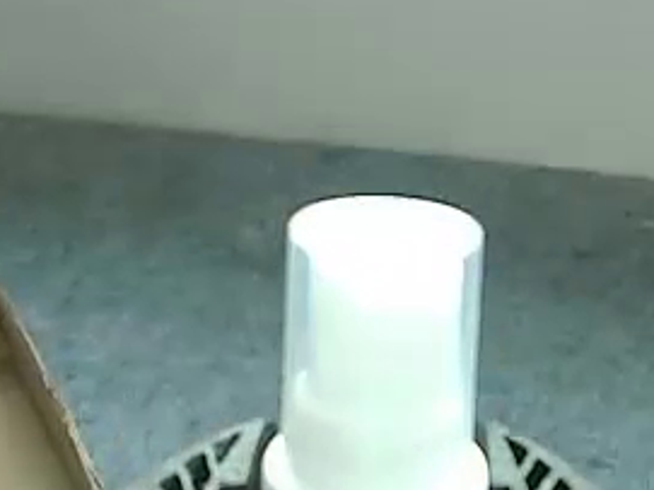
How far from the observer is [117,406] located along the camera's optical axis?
435 millimetres

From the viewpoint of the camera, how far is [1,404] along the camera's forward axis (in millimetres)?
441

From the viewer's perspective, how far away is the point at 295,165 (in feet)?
1.846

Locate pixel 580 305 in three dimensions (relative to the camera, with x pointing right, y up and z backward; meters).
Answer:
(0.104, -0.025, -0.443)

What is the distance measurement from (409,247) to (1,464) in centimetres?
34.1

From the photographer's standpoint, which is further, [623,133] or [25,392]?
[623,133]

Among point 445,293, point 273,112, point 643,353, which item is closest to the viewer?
point 445,293

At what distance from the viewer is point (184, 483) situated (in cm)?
11.5

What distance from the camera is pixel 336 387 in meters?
0.110

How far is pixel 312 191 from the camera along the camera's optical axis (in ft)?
1.769

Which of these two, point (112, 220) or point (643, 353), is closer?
point (643, 353)

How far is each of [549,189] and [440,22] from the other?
94mm

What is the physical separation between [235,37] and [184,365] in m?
0.194

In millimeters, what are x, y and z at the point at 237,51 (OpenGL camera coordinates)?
(-46, 100, -569)

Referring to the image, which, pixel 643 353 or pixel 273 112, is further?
pixel 273 112

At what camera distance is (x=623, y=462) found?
0.375 metres

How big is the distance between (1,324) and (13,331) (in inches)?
0.84

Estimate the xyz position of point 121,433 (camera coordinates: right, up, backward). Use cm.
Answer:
(-7.8, -7.2, -42.2)

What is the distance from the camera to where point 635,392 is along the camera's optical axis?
15.78 inches

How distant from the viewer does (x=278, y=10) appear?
543mm

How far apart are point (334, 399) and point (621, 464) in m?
0.289

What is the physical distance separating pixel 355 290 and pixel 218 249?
0.408 meters

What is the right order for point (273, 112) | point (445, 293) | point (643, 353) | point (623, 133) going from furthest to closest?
point (273, 112) > point (623, 133) > point (643, 353) > point (445, 293)
